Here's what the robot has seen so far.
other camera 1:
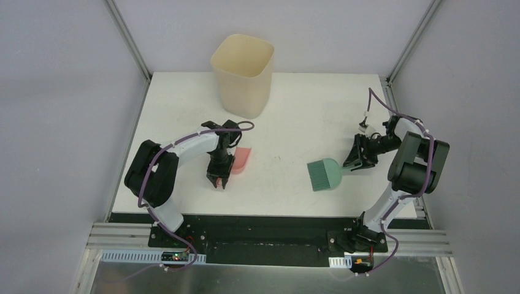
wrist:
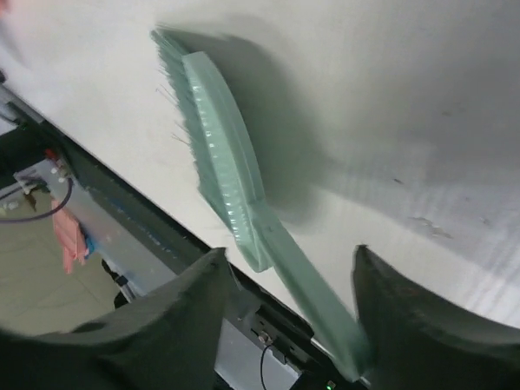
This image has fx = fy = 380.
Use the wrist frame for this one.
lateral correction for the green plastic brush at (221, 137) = 1.3 in left
